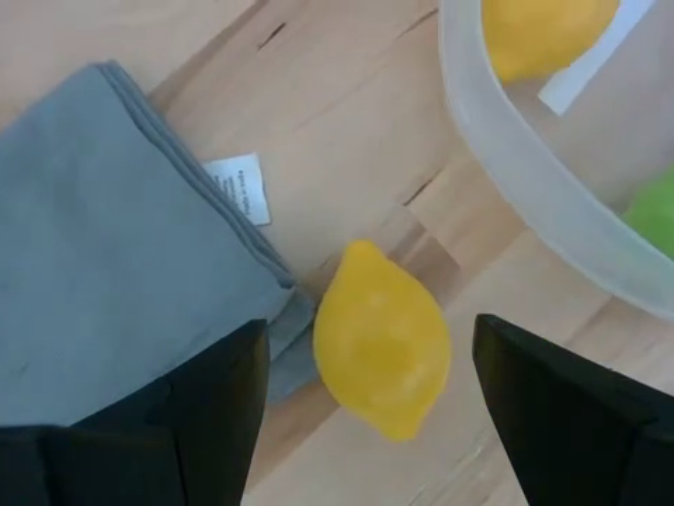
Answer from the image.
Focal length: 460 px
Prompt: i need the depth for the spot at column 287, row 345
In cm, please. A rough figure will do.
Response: 16

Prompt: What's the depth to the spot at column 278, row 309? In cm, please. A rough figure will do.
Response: 15

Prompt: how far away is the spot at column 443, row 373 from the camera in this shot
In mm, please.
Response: 141

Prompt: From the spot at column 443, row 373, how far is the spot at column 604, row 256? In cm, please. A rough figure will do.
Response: 6

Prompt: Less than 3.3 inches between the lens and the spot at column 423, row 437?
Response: no

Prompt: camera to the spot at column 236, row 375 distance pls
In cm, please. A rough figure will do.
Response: 8

